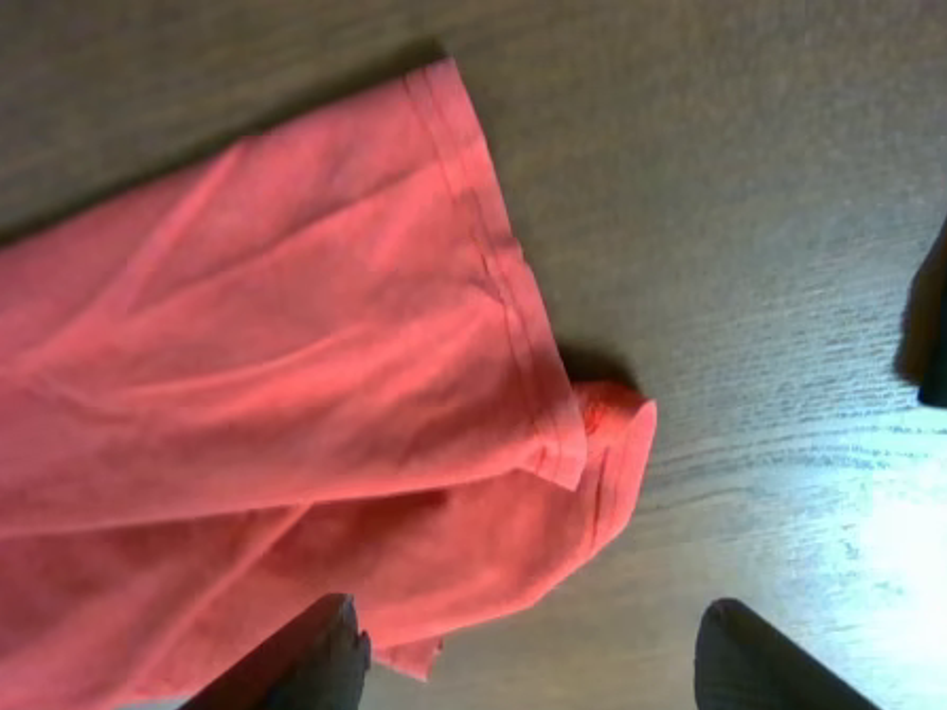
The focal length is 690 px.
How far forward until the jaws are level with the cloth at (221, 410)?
14.8 cm.
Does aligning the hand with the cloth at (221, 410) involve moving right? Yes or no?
No.
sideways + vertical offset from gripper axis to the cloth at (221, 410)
Left by 11.1 cm, down by 4.1 cm.
